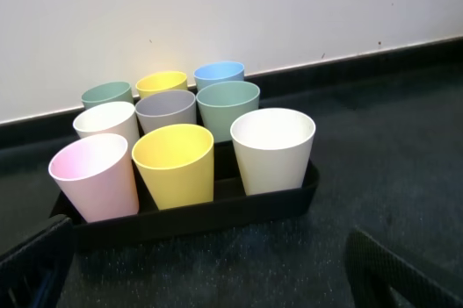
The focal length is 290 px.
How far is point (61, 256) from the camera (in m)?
0.09
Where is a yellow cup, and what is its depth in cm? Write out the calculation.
Pixel: (174, 150)
Edge pixels: (169, 125), (182, 205)
Apparent size = sqrt((182 - 169)**2 + (205 - 125)**2) = 81 px
Physical size ~ 8.0 cm
Distance from the camera = focal length * physical size / apparent size = 290 * 8.0 / 81 = 28.6 cm
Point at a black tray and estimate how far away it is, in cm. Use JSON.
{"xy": [236, 210], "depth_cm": 26.4}
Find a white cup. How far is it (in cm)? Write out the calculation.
Pixel: (271, 132)
Edge pixels: (269, 109), (281, 189)
Apparent size = sqrt((281 - 269)**2 + (189 - 109)**2) = 81 px
Physical size ~ 7.8 cm
Distance from the camera = focal length * physical size / apparent size = 290 * 7.8 / 81 = 27.9 cm
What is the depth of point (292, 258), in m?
0.24
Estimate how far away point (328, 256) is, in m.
0.24
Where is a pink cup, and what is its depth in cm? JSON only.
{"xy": [109, 188], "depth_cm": 25.6}
